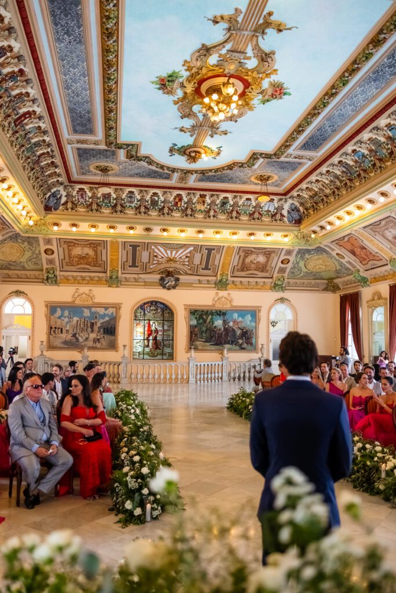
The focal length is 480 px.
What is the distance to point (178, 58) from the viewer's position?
31.2 ft

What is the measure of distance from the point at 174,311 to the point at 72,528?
17.8 metres

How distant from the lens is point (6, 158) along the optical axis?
1181cm

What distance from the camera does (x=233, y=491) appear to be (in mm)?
6137

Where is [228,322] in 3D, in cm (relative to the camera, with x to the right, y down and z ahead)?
(144, 126, 2294)

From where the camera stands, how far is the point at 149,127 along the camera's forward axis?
1230cm

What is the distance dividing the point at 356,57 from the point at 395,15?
121cm

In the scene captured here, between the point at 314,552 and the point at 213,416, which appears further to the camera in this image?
the point at 213,416

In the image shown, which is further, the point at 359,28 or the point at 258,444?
the point at 359,28

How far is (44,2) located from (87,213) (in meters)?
10.8

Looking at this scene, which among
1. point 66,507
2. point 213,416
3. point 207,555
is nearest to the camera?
point 207,555

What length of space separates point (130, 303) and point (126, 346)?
2.11 metres

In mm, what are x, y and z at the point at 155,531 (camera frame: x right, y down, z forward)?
(-442, 2420, 4934)

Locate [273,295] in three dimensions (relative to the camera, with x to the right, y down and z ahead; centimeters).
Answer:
(372, -7, 2350)

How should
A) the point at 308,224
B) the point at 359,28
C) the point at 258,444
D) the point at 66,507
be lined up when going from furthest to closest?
the point at 308,224 → the point at 359,28 → the point at 66,507 → the point at 258,444

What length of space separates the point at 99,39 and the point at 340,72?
4820mm

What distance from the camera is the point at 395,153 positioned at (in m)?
12.4

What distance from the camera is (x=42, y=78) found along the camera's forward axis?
9789mm

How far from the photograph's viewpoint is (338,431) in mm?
2494

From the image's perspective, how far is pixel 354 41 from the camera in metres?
8.79

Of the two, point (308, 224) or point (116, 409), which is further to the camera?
point (308, 224)

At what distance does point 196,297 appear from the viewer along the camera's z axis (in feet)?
74.9

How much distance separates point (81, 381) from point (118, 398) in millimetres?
4932
